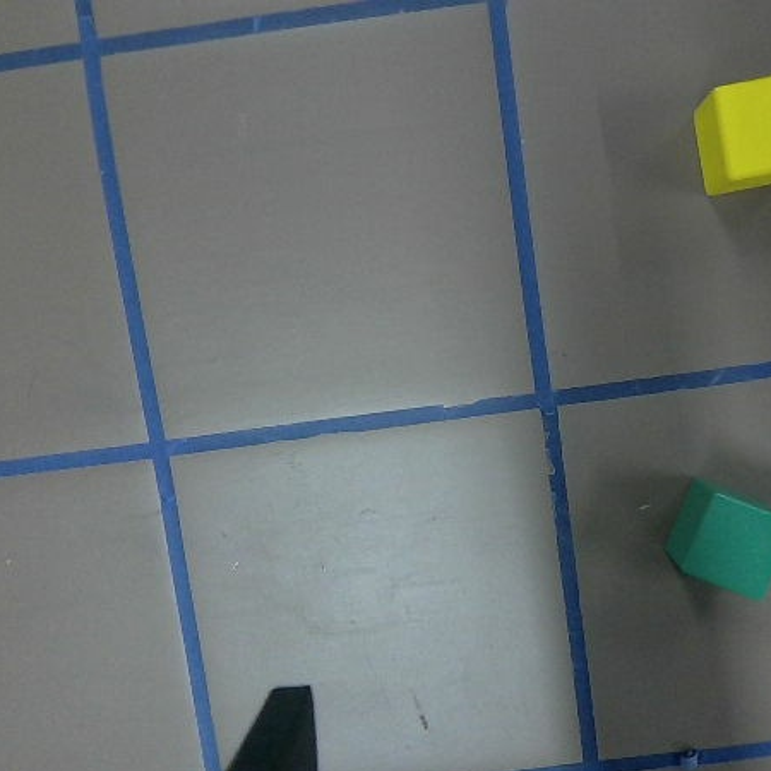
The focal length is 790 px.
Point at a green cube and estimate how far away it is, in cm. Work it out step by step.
Position in the image: (729, 540)
Endpoints: (709, 584), (745, 500)
Size in pixels = sqrt((745 - 709)^2 + (584 - 500)^2) = 91 px
True size ≈ 5.2 cm
Distance from the camera = focal length * true size / size in pixels = 790 * 5.2 / 91 = 45.1 cm
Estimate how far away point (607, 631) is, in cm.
49.8
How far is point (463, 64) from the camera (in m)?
0.46
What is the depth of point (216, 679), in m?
0.50
